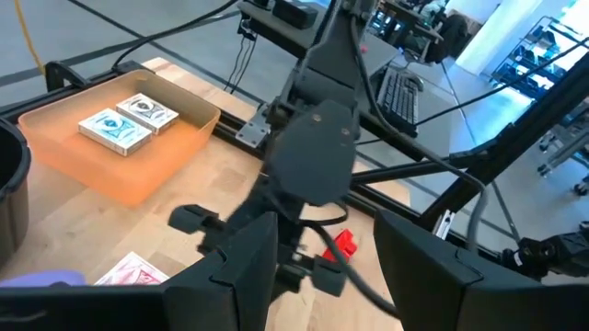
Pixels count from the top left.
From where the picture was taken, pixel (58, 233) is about 37 centimetres away.
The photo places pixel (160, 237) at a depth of 42 centimetres.
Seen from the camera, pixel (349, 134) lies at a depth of 22 centimetres.
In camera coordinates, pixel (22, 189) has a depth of 28 centimetres.
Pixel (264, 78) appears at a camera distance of 278 centimetres.
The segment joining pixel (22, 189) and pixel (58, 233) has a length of 12 centimetres.
